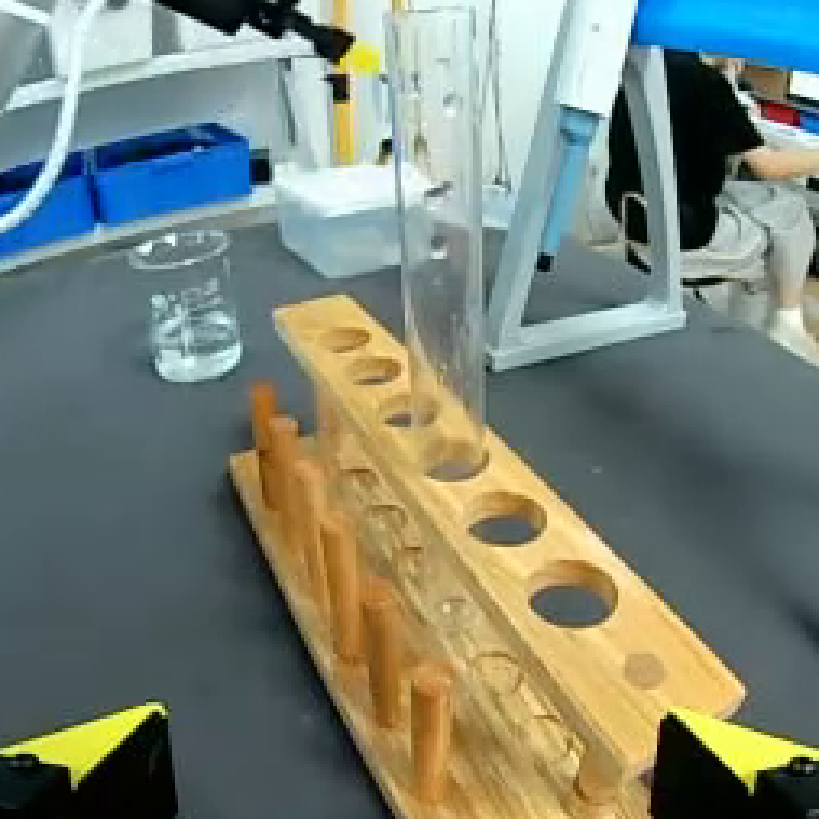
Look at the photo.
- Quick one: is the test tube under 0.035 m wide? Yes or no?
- Yes
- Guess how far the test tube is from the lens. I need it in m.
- About 0.136 m
